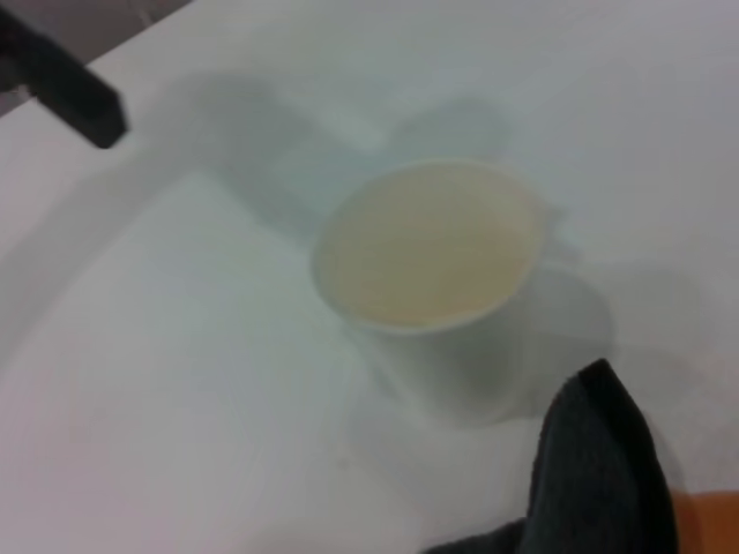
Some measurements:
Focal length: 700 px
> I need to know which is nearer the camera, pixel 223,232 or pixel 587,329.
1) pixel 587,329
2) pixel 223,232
1) pixel 587,329
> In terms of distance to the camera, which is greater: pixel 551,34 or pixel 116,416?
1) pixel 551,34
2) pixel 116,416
1) pixel 551,34
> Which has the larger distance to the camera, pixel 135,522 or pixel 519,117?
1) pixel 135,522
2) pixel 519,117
2) pixel 519,117
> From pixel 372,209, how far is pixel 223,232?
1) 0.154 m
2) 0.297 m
1) 0.154 m
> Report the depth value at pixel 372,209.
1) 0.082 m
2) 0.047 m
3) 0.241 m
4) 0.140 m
3) 0.241 m
